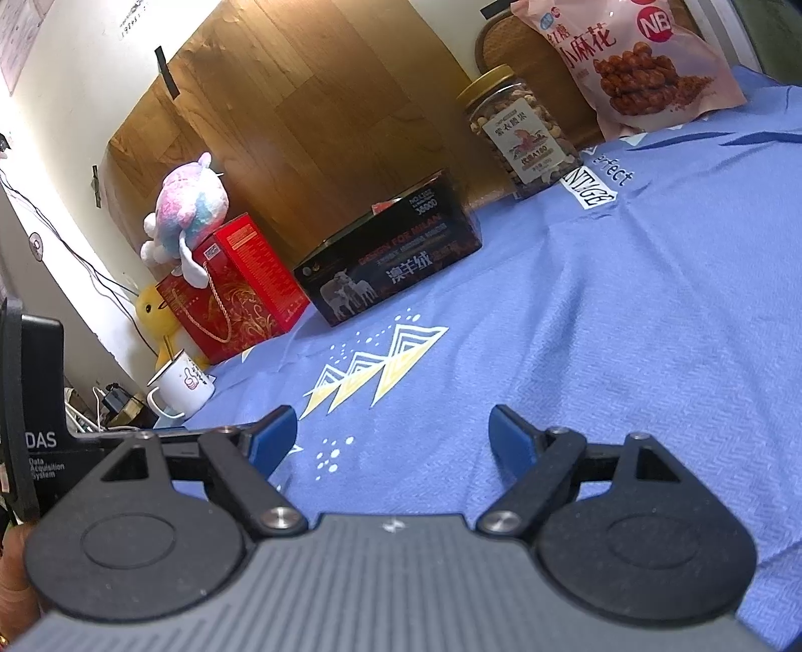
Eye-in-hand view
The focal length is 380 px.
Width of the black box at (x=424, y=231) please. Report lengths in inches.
3.1 inches
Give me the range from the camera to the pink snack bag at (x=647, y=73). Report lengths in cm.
23.6 centimetres from the camera.
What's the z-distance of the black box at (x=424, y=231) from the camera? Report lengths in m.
0.323 metres.
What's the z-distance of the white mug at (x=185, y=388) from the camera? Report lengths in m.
0.491 metres.
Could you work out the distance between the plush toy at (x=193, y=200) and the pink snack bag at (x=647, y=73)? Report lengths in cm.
Roughly 61.5 centimetres in a straight line.
